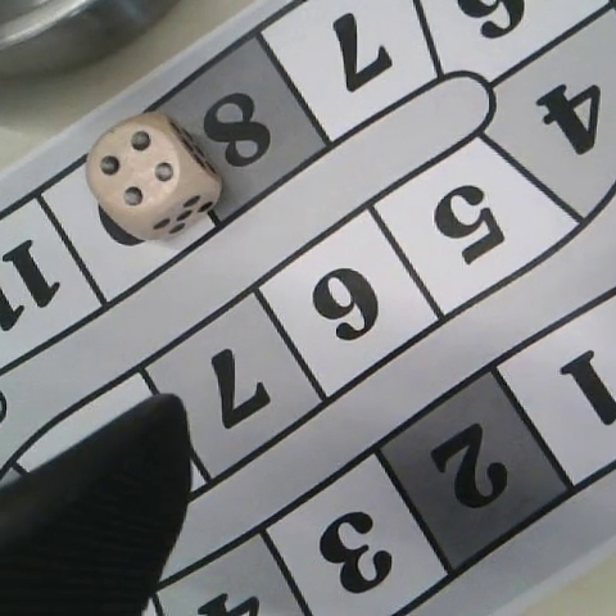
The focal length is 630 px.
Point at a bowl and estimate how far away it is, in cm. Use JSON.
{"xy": [27, 37], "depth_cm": 17.4}
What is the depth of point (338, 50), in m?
0.211
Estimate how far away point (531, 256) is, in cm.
20.4
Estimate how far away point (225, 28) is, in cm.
21.5
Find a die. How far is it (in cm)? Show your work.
Location: (150, 176)
Endpoints: (114, 128), (187, 227)
Span in pixels = sqrt((187 - 114)^2 + (227 - 128)^2) = 123 px
Actual span ≈ 3.6 cm
Distance = focal length * actual span / span in pixels = 630 * 3.6 / 123 = 18.4 cm
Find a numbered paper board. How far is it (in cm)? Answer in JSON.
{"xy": [407, 334], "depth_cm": 20.6}
